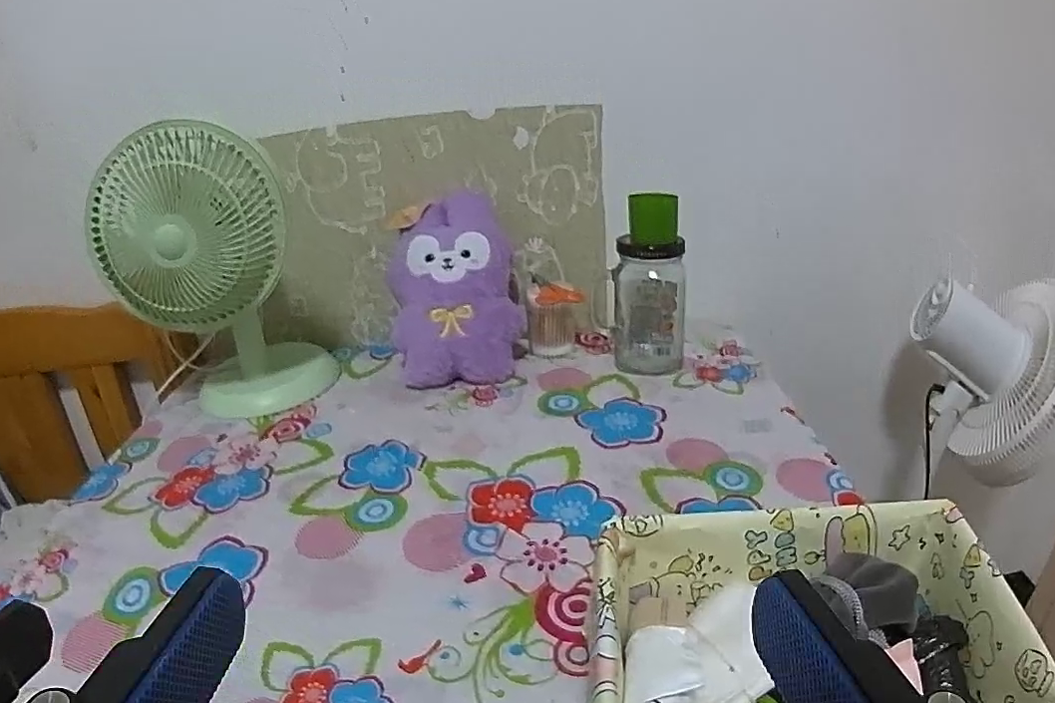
### When the wrist drifts left in the image from above the purple plush toy, is it going away from or toward the green fan?
toward

### If the camera turned toward the green fan and badly overshot, from which edge of the view would the green fan leave, right or left?
right

